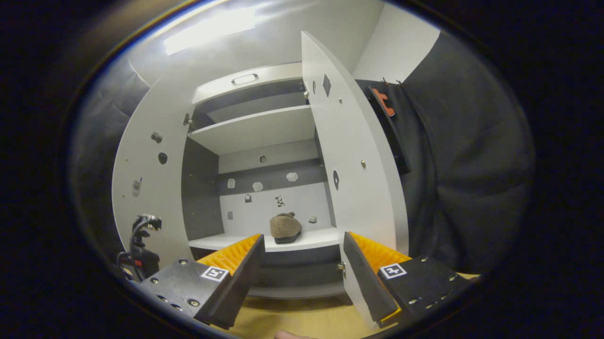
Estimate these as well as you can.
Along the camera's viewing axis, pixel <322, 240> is 35 cm out.
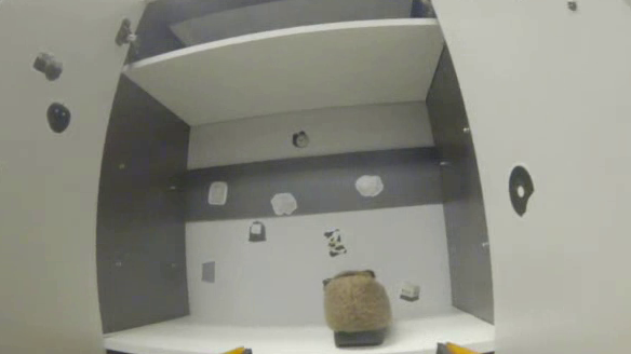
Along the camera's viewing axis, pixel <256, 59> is 50 cm out.
